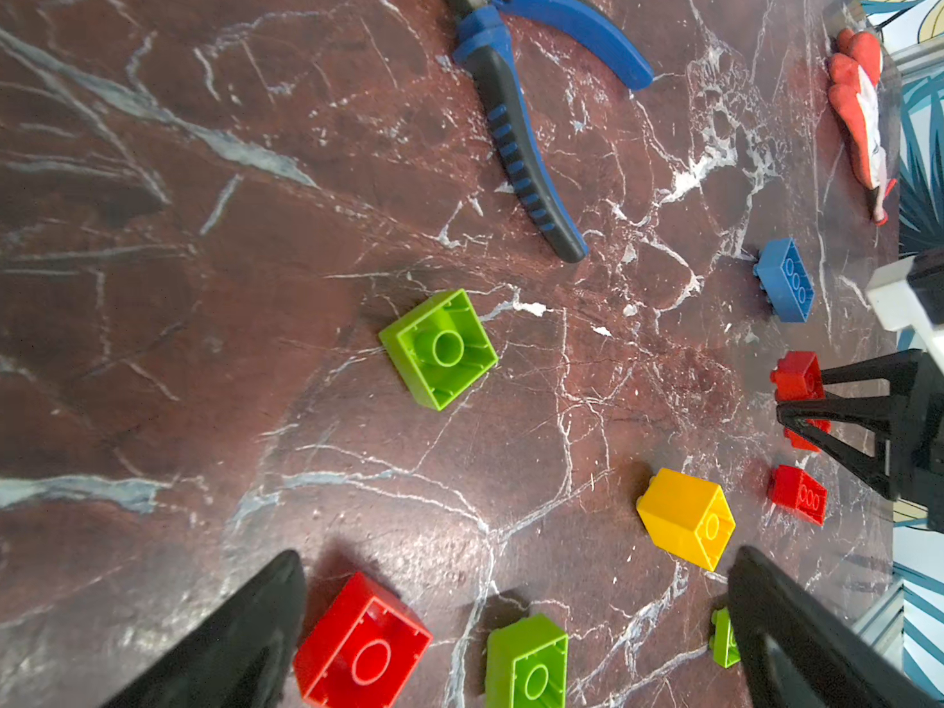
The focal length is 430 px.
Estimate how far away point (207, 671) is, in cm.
6.5
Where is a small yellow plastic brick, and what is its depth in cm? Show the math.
Position in the image: (682, 506)
Edge pixels: (668, 551), (702, 480)
Size in the image = √((702 − 668)² + (551 − 480)²) = 79 px
Physical size ≈ 4.4 cm
Distance = focal length × physical size / size in the image = 430 × 4.4 / 79 = 23.9 cm
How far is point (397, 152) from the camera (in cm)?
17.5
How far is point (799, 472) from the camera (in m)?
0.362
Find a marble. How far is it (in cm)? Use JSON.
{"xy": [203, 176], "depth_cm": 13.6}
